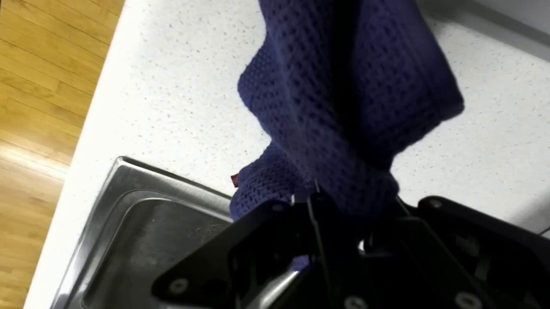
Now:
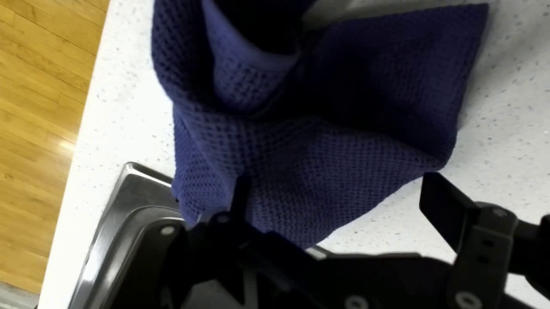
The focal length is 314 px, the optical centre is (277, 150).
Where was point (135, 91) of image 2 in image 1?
[127, 104]
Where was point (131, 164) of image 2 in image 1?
[122, 157]
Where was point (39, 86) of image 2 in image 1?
out of view
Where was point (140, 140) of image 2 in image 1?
[129, 139]
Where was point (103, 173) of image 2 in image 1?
[99, 166]
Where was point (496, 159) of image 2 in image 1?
hidden
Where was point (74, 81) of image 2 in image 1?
[24, 85]
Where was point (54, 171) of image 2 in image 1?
[4, 178]
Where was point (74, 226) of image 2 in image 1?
[71, 211]
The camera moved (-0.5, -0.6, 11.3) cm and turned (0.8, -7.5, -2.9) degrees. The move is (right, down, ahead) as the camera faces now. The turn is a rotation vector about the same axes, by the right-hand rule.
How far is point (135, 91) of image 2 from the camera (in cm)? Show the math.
In image 1: (127, 104)
Lens distortion: small
Corrected for the turn = (127, 104) rotated by (-0.8, 7.5, 2.9) degrees = (177, 105)
Shift in x = 177 - 135 = 42 px
Pixels from centre = 177 - 277 = -100 px
Depth = (focal length × move right - pixels from centre × move ahead) / shift = (314 × (-0.5) - (-100) × 11.3) / 42 = (-157 - (-1130)) / 42 = 973 / 42 = 23.2 cm
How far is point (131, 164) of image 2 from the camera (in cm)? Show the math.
In image 1: (122, 157)
Lens distortion: small
Corrected for the turn = (122, 157) rotated by (-0.8, 7.5, 2.9) degrees = (170, 154)
Shift in x = 170 - 131 = 39 px
Pixels from centre = 170 - 277 = -107 px
Depth = (focal length × move right - pixels from centre × move ahead) / shift = (314 × (-0.5) - (-107) × 11.3) / 39 = (-157 - (-1209.1)) / 39 = 1052.1 / 39 = 27.0 cm
